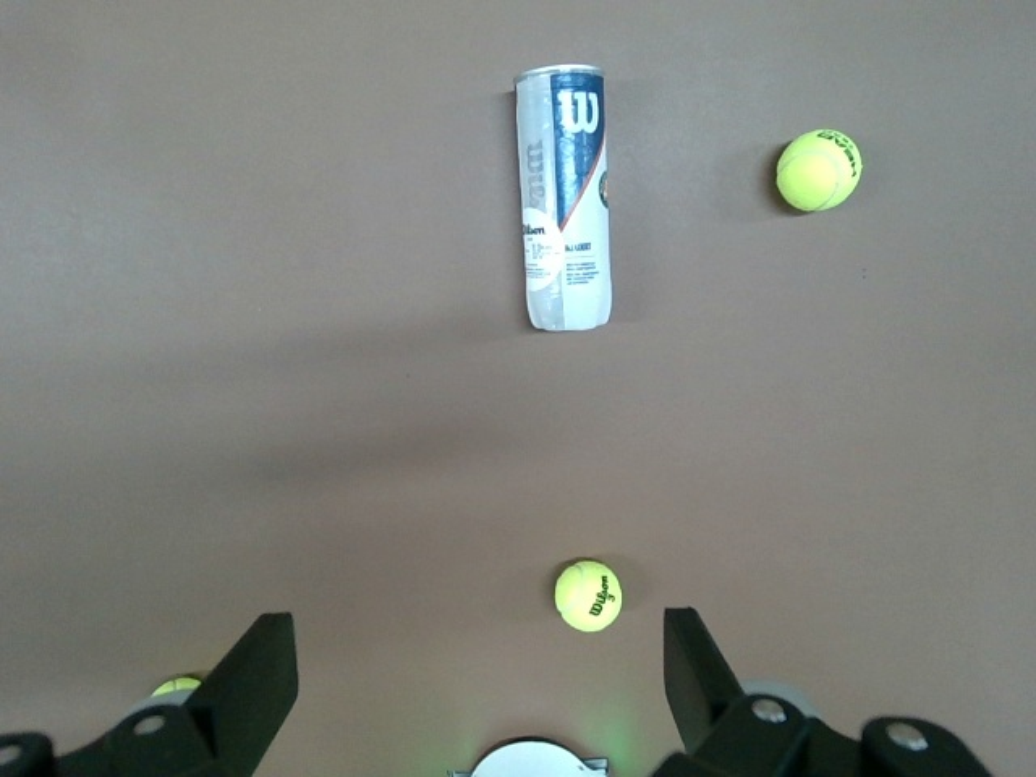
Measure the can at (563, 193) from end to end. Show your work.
Physical size ~ 20.7 cm
Endpoints: (558, 65), (570, 329)
Size in the image = sqrt((570 - 558)**2 + (329 - 65)**2) = 264 px
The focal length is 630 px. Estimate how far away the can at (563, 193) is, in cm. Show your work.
Depth = focal length * physical size / size in the image = 630 * 20.7 / 264 = 49.4 cm
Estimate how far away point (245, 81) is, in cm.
54.9
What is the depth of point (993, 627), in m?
0.696
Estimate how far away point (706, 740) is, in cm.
10.1
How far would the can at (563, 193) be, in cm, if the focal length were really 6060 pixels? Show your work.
Depth = focal length * physical size / size in the image = 6060 * 20.7 / 264 = 475.2 cm
